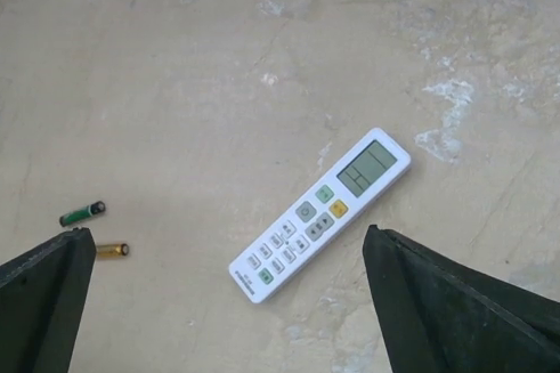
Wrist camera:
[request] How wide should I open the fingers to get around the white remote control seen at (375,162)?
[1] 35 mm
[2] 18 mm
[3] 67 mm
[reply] 1
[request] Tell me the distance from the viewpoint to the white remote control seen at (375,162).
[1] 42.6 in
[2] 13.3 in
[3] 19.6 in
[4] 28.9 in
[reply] 2
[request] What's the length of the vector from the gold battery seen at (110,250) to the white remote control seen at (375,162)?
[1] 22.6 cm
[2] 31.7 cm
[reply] 1
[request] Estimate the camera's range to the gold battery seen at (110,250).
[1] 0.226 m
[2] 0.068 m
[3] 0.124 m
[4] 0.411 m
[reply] 4
